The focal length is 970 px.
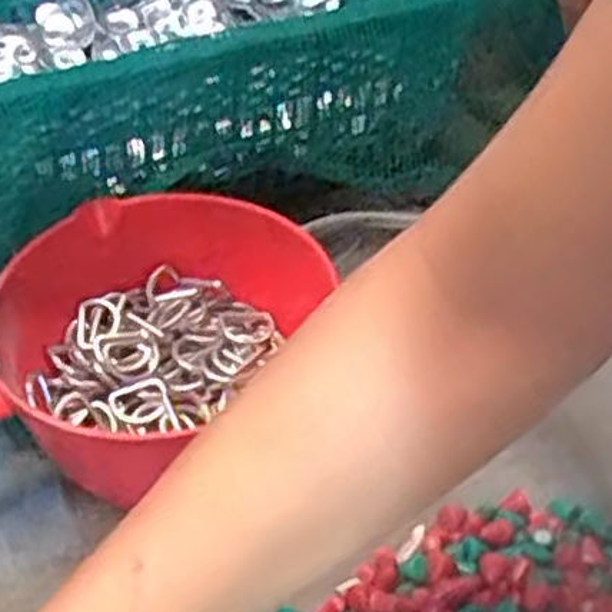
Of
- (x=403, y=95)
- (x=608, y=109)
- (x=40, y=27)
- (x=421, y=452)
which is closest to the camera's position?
(x=608, y=109)

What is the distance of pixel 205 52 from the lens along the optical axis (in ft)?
1.874

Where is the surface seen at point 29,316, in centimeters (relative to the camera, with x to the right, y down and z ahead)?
(-16.1, 0.6, 55.9)

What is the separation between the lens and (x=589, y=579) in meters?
0.476

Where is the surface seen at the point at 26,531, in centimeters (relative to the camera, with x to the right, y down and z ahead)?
(-14.8, 11.9, 51.4)

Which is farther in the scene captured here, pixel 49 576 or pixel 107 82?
pixel 107 82

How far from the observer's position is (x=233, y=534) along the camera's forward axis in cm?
32.1

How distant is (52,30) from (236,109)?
257 mm

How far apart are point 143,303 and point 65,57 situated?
291 mm

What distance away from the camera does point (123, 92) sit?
0.567m

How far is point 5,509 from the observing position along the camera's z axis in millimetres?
523

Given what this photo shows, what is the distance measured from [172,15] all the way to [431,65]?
0.824 feet

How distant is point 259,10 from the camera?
0.838 metres

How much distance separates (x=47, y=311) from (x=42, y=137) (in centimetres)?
10.3

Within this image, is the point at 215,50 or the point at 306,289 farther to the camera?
the point at 306,289

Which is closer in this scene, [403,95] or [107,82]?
[107,82]

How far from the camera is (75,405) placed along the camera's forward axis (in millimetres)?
545

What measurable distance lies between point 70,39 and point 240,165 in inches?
8.58

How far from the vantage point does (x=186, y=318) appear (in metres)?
0.582

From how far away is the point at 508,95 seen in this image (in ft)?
2.371

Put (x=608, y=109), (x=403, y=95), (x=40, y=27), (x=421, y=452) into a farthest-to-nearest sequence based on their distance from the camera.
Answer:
(x=40, y=27) > (x=403, y=95) > (x=421, y=452) > (x=608, y=109)

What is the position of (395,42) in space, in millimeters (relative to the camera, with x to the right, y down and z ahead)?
(59, -173, 635)

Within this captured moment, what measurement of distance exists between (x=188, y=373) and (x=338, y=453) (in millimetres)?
259
